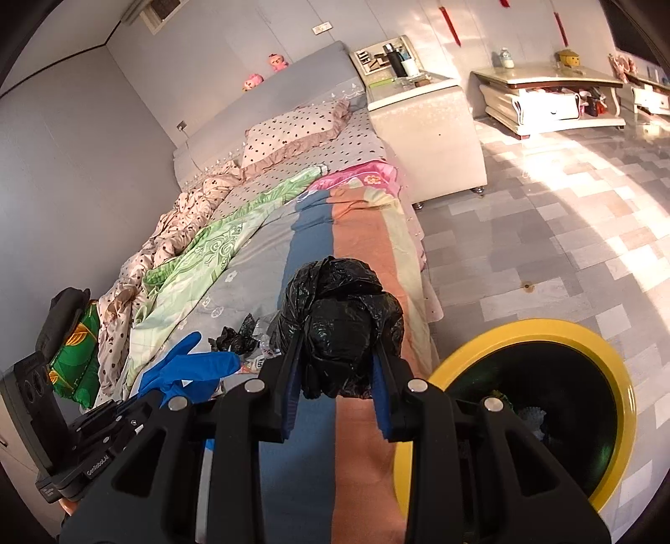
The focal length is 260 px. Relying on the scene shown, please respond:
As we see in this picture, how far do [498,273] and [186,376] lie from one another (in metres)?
1.009

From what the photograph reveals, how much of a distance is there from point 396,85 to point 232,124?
1.420 m

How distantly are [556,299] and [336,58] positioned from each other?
1.987 metres

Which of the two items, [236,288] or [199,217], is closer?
[236,288]

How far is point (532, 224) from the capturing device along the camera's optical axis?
888 millimetres

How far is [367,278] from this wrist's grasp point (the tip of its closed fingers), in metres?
0.037

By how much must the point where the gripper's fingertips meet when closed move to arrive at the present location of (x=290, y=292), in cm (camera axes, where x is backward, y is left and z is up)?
(-0.1, 2.4, 2.6)

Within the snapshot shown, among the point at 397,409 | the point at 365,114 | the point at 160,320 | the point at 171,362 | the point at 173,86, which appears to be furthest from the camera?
the point at 173,86

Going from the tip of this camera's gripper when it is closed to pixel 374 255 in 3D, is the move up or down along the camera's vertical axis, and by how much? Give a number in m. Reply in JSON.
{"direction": "up", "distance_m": 0.067}

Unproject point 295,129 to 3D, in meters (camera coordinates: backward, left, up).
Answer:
(-1.438, 0.255, 0.901)

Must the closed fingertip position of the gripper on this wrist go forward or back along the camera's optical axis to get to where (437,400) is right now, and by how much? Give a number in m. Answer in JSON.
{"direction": "back", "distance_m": 0.062}

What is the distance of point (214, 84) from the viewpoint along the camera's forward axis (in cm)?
175.0

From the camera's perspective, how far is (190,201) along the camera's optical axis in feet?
5.539

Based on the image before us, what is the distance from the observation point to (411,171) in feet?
3.717

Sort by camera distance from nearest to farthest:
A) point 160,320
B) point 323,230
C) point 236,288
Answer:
point 323,230, point 236,288, point 160,320

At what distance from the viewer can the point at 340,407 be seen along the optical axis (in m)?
0.299

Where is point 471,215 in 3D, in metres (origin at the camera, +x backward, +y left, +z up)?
(-1.104, -0.653, 0.274)

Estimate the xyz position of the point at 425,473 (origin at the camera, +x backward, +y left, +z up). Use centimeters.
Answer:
(-4.2, -2.0, -4.5)

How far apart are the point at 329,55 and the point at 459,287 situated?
1.827 meters

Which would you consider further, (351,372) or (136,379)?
(136,379)

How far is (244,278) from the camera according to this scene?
662 mm

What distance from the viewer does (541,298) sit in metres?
0.688

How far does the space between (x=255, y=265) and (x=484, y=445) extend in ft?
2.240

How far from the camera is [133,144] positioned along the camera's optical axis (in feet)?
5.589

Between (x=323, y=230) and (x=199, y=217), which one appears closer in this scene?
(x=323, y=230)

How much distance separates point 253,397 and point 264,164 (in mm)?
1728

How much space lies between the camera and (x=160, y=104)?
1.831 m
